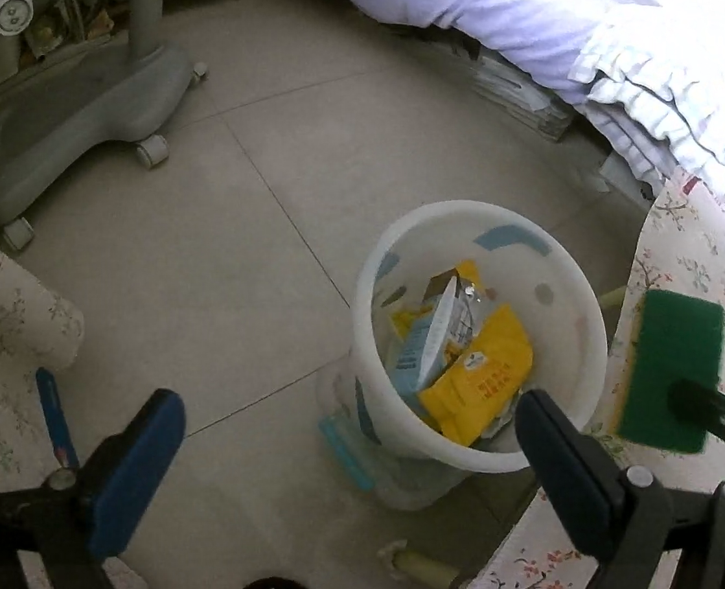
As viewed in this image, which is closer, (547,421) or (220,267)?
(547,421)

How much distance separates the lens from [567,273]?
0.277 metres

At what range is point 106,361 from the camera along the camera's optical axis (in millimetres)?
486

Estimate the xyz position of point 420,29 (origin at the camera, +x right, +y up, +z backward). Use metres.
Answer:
(0.181, 0.788, -0.993)

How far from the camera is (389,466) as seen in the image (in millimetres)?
359

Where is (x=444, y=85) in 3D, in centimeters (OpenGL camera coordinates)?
(21.7, 53.7, -91.7)

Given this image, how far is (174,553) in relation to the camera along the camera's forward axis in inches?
14.97

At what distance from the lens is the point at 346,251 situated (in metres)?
0.631

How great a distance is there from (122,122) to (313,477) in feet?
2.273

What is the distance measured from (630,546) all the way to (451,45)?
1217 mm

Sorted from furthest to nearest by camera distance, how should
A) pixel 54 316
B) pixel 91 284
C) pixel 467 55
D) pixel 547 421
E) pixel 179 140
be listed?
pixel 467 55 > pixel 179 140 > pixel 91 284 > pixel 54 316 > pixel 547 421

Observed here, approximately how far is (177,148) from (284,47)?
48.2cm

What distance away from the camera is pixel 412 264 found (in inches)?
12.67

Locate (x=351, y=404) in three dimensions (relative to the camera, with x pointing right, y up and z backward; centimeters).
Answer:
(-1.0, -10.3, -36.6)

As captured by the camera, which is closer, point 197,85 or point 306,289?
point 306,289

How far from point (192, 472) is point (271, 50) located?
3.314 ft

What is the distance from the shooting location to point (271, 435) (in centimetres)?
47.9

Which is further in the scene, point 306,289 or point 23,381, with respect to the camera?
point 306,289

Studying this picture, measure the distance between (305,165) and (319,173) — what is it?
32 millimetres

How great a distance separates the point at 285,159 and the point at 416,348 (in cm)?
53.4

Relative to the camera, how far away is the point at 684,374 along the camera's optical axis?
154 millimetres

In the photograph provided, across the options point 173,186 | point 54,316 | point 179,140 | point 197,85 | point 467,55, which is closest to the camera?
point 54,316

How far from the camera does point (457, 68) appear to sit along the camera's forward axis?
964 mm
